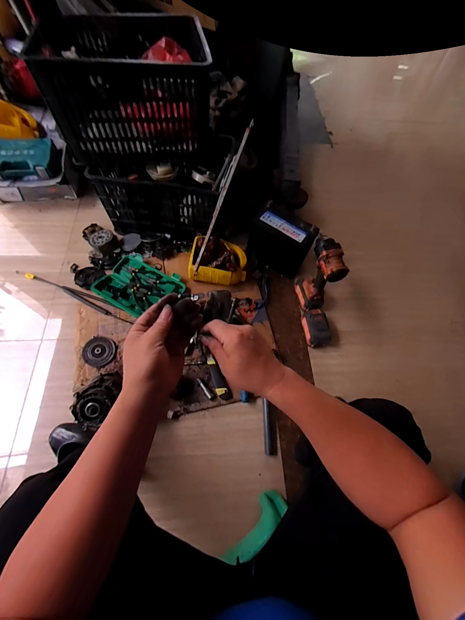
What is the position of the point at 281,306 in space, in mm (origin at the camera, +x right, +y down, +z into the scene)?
(199, -12, 1018)

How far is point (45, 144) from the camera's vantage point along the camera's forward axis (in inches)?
45.03

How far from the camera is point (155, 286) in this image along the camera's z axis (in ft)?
3.258

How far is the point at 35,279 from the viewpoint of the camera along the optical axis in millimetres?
1003

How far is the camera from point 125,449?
28.7 centimetres

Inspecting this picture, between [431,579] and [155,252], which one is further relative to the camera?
[155,252]

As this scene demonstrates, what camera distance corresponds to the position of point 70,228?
1.167 m

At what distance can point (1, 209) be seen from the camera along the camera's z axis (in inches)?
48.09

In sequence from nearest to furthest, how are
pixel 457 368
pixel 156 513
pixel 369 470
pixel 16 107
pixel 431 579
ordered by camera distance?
pixel 431 579 → pixel 369 470 → pixel 156 513 → pixel 457 368 → pixel 16 107

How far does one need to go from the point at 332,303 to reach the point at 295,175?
672 mm

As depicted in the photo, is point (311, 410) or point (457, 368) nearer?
point (311, 410)

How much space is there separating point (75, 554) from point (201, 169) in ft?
3.638

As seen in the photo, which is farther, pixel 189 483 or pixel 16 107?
pixel 16 107

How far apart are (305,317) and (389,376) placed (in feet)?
1.269

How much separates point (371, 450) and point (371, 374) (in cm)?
76.5

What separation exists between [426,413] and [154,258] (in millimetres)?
1176

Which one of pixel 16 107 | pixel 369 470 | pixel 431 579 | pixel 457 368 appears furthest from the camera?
pixel 16 107

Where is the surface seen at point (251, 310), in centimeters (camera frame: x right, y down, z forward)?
(7.3, 0.2, 99.0)

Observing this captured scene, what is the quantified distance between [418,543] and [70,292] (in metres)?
1.138

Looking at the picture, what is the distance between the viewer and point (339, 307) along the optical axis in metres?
1.043

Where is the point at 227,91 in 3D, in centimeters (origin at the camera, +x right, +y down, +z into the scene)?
(-2.3, -105.5, 121.2)

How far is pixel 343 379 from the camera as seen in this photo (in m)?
0.912

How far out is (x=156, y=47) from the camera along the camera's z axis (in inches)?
32.18
